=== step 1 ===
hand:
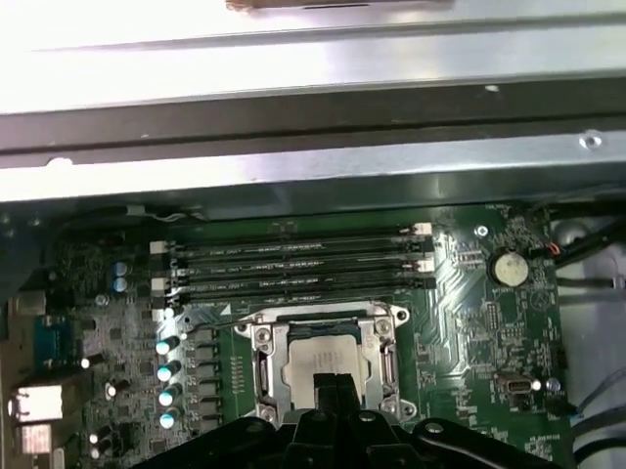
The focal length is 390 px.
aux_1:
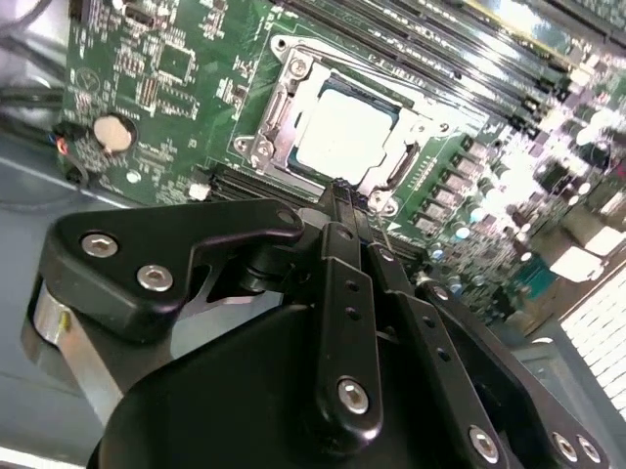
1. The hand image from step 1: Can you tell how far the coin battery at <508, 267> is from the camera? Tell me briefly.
Estimated at 0.226 metres.
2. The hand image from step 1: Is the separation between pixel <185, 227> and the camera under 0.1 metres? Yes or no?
no
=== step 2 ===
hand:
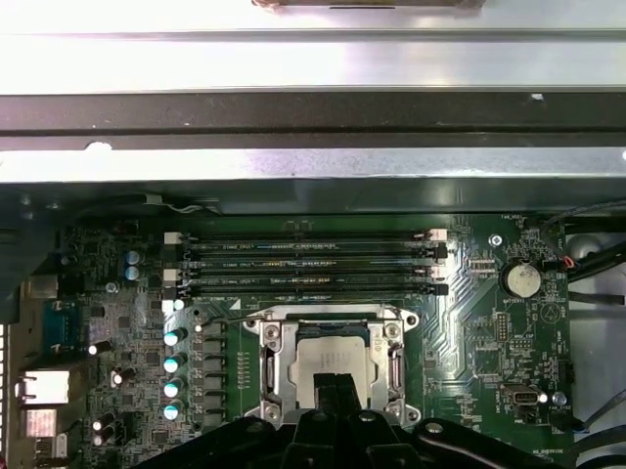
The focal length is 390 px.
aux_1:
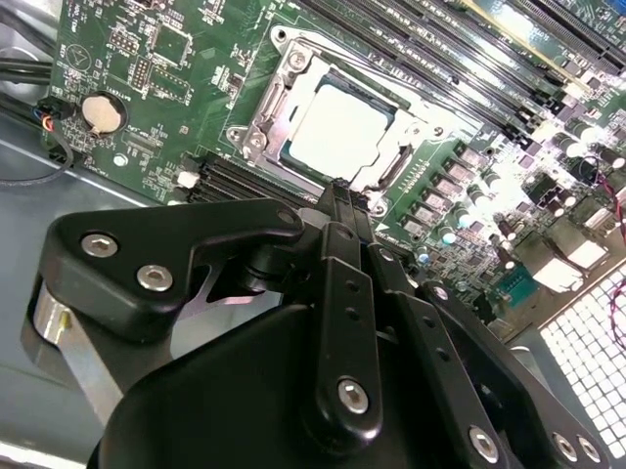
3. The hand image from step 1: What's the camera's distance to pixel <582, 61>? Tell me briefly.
0.264 metres.
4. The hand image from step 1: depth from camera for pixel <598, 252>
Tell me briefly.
Roughly 0.250 metres.
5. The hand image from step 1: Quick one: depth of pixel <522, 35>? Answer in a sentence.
I'd estimate 0.264 metres.
